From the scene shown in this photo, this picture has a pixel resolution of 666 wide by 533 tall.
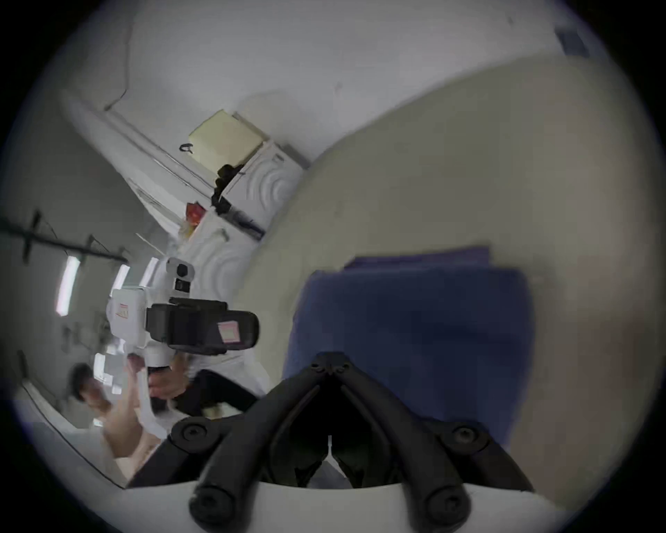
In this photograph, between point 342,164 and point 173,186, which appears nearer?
point 342,164

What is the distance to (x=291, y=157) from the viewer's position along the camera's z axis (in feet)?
3.917

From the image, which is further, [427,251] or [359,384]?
[427,251]

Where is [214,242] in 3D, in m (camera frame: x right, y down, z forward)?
(-0.633, -0.132, 0.923)

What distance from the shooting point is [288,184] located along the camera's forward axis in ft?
3.822

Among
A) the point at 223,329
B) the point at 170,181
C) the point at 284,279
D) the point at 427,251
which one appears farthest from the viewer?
the point at 170,181

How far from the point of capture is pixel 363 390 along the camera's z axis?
69 millimetres

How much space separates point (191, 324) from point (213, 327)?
24 mm

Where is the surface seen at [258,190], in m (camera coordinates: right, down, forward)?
(-0.443, -0.452, 1.057)

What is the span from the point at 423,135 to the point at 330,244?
23.7 centimetres

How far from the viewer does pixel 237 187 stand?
98.8 cm

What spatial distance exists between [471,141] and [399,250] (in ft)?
0.529

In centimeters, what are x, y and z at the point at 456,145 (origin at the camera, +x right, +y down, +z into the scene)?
(14.9, -14.7, 17.9)

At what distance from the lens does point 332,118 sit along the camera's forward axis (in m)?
0.993

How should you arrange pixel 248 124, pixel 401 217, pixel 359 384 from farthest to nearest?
pixel 248 124
pixel 401 217
pixel 359 384

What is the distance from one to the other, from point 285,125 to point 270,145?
0.221 m

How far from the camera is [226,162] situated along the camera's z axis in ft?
3.419

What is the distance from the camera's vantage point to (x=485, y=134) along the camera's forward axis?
5.73 inches

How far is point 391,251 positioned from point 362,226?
8.0cm

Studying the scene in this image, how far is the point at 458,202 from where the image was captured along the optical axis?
15.1 centimetres

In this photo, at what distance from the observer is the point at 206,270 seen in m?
0.897

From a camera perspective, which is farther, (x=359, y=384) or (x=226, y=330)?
(x=226, y=330)

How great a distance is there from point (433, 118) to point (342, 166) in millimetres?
295
